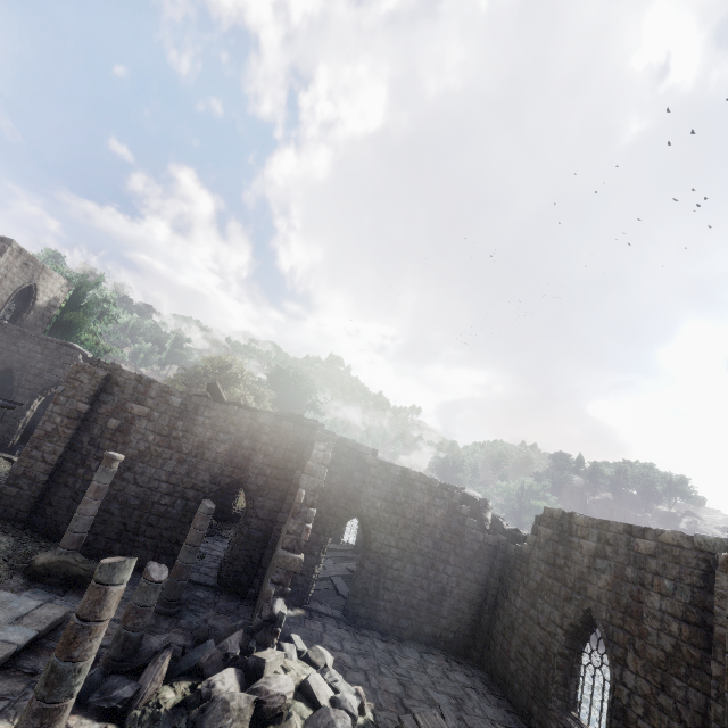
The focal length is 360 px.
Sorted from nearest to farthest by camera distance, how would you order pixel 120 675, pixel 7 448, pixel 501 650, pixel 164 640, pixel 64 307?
1. pixel 120 675
2. pixel 164 640
3. pixel 501 650
4. pixel 7 448
5. pixel 64 307

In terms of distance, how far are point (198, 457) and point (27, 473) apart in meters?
5.97

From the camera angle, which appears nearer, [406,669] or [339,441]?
[406,669]

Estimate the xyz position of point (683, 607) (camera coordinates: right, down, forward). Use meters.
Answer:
(7.82, 5.98, 8.92)

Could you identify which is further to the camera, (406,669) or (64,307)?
(64,307)

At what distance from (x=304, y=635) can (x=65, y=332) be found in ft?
88.4

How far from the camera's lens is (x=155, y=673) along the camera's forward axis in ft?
25.0

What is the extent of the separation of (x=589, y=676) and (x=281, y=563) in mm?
33820

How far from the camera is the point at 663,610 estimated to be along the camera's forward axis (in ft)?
30.5

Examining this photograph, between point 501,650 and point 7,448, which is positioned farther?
point 7,448

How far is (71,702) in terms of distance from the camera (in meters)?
5.28

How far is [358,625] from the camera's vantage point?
14914 millimetres

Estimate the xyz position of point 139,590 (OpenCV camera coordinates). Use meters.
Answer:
(-5.22, 5.27, 8.45)

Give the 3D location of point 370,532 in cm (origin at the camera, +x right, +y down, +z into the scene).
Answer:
(27, 728, 1569)

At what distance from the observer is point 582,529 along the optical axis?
12.5m

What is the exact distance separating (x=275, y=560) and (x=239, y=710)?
3388mm

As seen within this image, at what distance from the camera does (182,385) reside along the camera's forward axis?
28312 mm

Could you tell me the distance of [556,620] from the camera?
40.3 feet

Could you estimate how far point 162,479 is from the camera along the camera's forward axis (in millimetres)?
14820

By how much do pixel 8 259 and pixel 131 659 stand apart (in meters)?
24.1

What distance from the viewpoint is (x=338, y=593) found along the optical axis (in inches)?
679

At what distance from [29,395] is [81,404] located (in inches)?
382

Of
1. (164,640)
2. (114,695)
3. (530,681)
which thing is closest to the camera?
(114,695)
